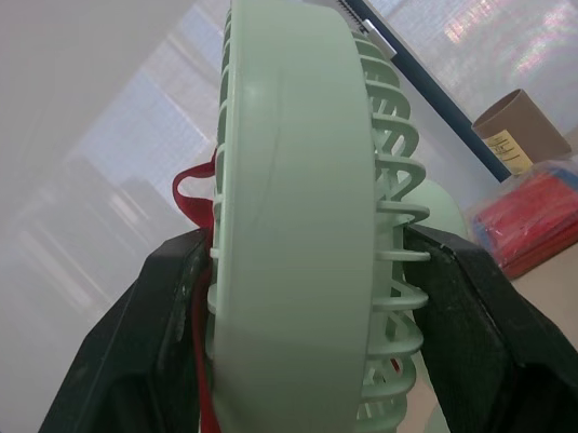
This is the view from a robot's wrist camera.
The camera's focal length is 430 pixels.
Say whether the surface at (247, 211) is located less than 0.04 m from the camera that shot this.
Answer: No
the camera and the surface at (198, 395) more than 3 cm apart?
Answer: Yes
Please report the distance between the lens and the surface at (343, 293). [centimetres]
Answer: Around 6.8 cm
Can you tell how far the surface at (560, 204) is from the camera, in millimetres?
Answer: Around 365 mm
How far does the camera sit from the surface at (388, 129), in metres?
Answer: Around 0.085 m
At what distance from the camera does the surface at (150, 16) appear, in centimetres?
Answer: Around 75.0 cm
